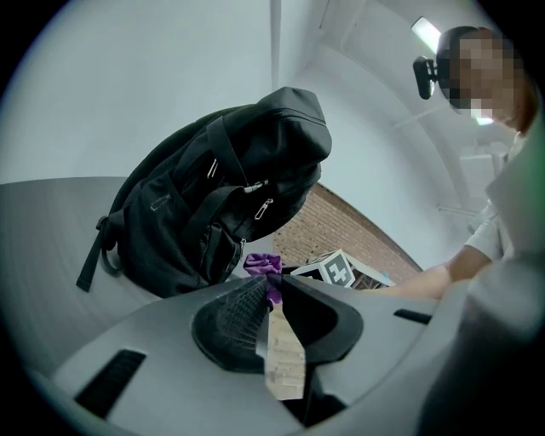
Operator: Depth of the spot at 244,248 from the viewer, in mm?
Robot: Somewhere near 530 millimetres.
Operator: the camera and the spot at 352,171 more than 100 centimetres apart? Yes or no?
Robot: Yes
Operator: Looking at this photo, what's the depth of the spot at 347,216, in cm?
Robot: About 182.0 centimetres from the camera.
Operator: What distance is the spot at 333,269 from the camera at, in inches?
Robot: Somewhere near 7.5 inches.
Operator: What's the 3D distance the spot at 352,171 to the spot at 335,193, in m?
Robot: About 0.413 metres.
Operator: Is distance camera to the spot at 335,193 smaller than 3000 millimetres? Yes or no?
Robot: Yes
